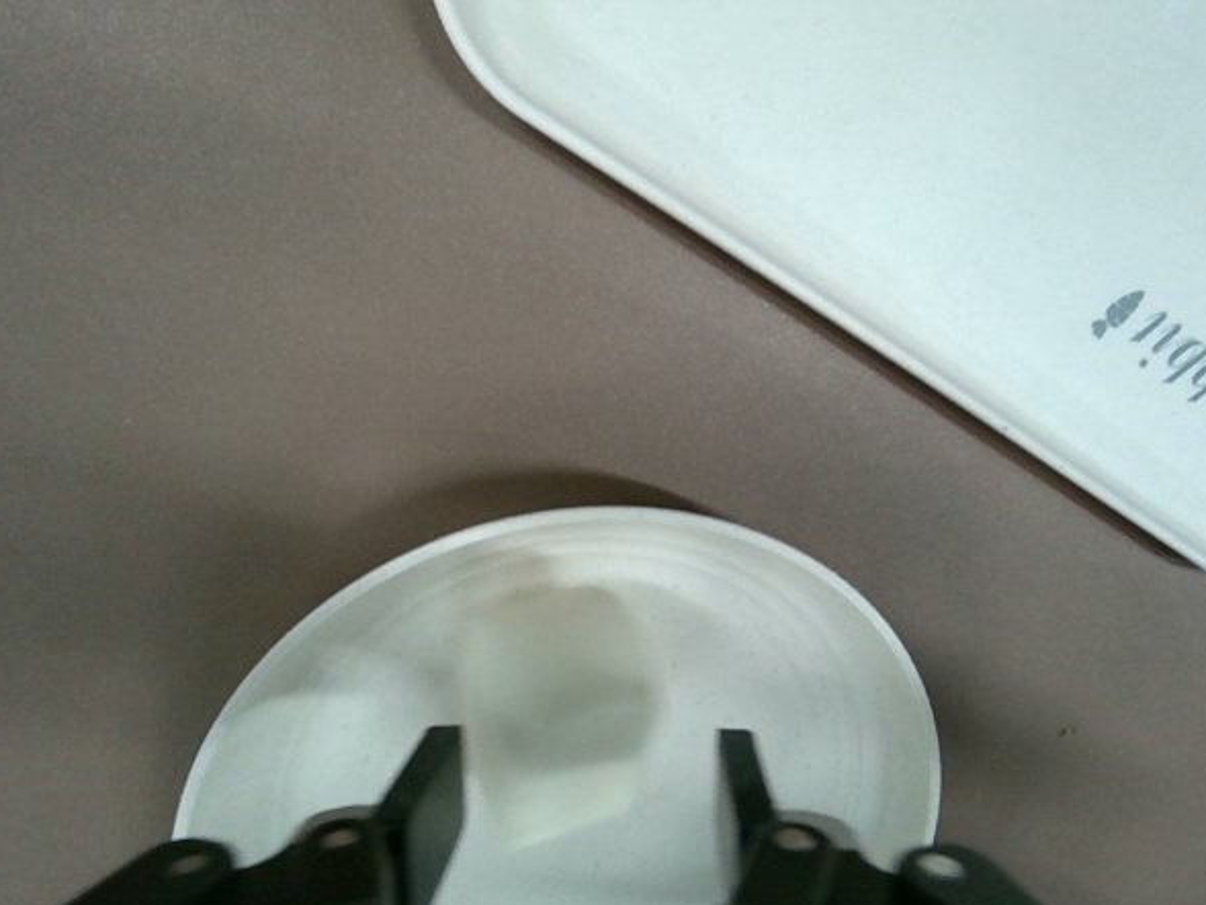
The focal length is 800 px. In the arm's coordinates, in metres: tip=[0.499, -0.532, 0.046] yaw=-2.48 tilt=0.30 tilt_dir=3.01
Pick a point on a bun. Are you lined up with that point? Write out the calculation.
Bun: at (560, 707)
Going straight down, the gripper lands at: (566, 714)
Error right in the picture ≈ -0.002 m
Error up in the picture ≈ 0.001 m
Picture right, in the arm's axes = (cos(yaw), sin(yaw)) = (cos(-2.48), sin(-2.48)) = (-0.789, -0.614)
Picture up, in the arm's axes = (-sin(yaw), cos(yaw)) = (0.614, -0.789)
Move = error right · picture right + error up · picture up = -0.002 · (-0.789, -0.614) + 0.001 · (0.614, -0.789) = (0.002, 0.000) m
New position = tip + move = (0.499, -0.532) + (0.002, 0.000) = (0.501, -0.532) m
Distance to move = √(0.002² + 0.000²) = 0.002 m
Lined up (within 0.02 m)? 0.002 < 0.02, so yes
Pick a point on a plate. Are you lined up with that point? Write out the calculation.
Plate: at (858, 676)
Going straight down, the gripper lands at: (566, 714)
Error right in the picture ≈ 0.079 m
Error up in the picture ≈ -0.002 m
Picture right, in the arm's axes = (cos(yaw), sin(yaw)) = (cos(-2.48), sin(-2.48)) = (-0.789, -0.614)
Picture up, in the arm's axes = (-sin(yaw), cos(yaw)) = (0.614, -0.789)
Move = error right · picture right + error up · picture up = 0.079 · (-0.789, -0.614) + (-0.002) · (0.614, -0.789) = (-0.064, -0.047) m
New position = tip + move = (0.499, -0.532) + (-0.064, -0.047) = (0.435, -0.579) m
Distance to move = √((-0.064)² + (-0.047)²) = 0.079 m
Lined up (within 0.02 m)? 0.079 ≥ 0.02, so no
